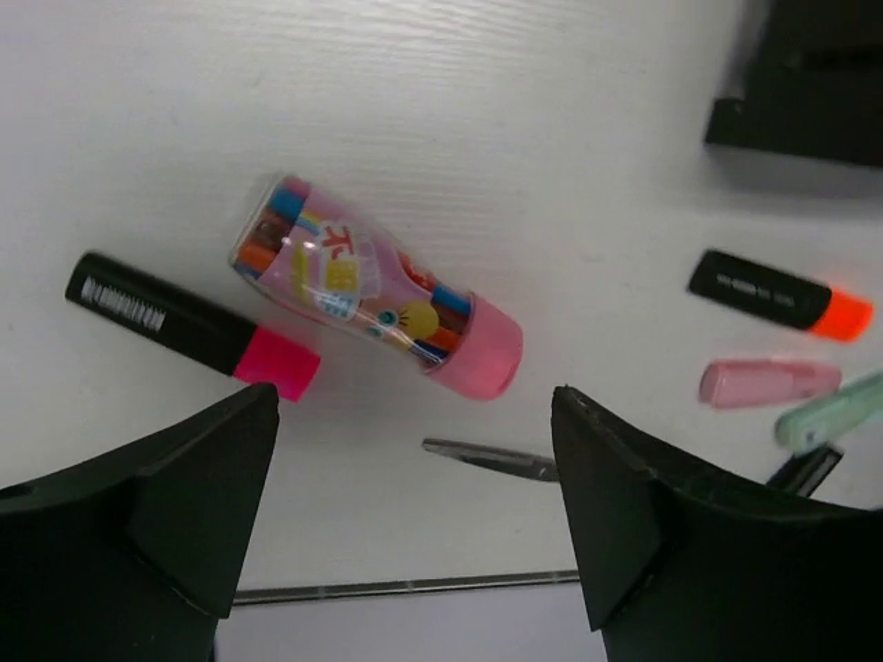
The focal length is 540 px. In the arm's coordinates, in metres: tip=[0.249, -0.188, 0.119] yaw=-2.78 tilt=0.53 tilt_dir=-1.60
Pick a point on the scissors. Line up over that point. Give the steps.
Scissors: pixel (534, 468)
Going straight down, the gripper lands at: (381, 313)
Gap right in the picture: about 0.088 m
Gap up in the picture: about -0.117 m
Picture right, in the arm's axes = (cos(yaw), sin(yaw)) = (cos(-2.78), sin(-2.78)) = (-0.935, -0.354)
Picture up, in the arm's axes = (-sin(yaw), cos(yaw)) = (0.354, -0.935)
Move = gap right * picture right + gap up * picture up = 0.088 * (-0.935, -0.354) + (-0.117) * (0.354, -0.935) = (-0.124, 0.078) m
New position = tip + move = (0.249, -0.188) + (-0.124, 0.078) = (0.125, -0.110) m
Length of the move = sqrt((-0.124)^2 + 0.078^2) = 0.146 m
Lined up before the move (within 0.02 m)? 0.146 >= 0.02, so no
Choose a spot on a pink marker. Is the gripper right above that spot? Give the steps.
Pink marker: pixel (734, 385)
Going straight down, the gripper lands at: (381, 313)
Gap right in the picture: about 0.198 m
Gap up in the picture: about -0.070 m
Picture right, in the arm's axes = (cos(yaw), sin(yaw)) = (cos(-2.78), sin(-2.78)) = (-0.935, -0.354)
Picture up, in the arm's axes = (-sin(yaw), cos(yaw)) = (0.354, -0.935)
Move = gap right * picture right + gap up * picture up = 0.198 * (-0.935, -0.354) + (-0.070) * (0.354, -0.935) = (-0.210, -0.005) m
New position = tip + move = (0.249, -0.188) + (-0.210, -0.005) = (0.039, -0.193) m
Length of the move = sqrt((-0.210)^2 + (-0.005)^2) = 0.210 m
Lined up (within 0.02 m)? 0.210 >= 0.02, so no
